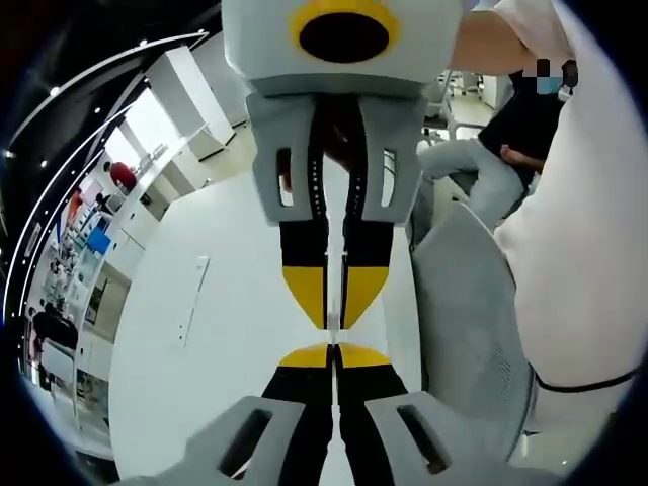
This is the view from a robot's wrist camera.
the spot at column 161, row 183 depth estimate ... 2.367 metres
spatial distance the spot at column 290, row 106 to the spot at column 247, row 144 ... 3.722 metres
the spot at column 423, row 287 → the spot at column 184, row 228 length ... 0.907 metres
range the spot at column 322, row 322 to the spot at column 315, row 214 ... 0.061 metres
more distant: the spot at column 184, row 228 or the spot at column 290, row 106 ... The spot at column 184, row 228
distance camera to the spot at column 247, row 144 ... 3.144 metres
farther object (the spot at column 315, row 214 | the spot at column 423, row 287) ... The spot at column 423, row 287
